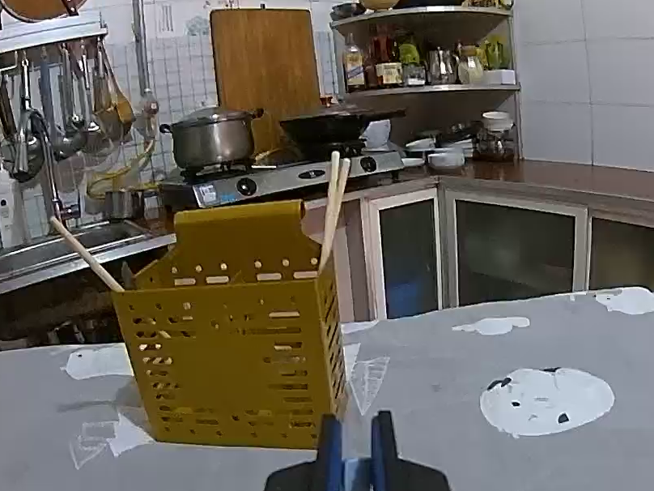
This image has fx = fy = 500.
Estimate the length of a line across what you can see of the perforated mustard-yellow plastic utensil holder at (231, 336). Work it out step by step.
True size ≈ 18.2 cm
Edge pixels: (216, 209), (240, 444)
Apparent size = sqrt((240 - 216)^2 + (444 - 209)^2) = 236 px
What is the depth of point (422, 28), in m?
1.874
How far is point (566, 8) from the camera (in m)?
1.555
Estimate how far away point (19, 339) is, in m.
1.032
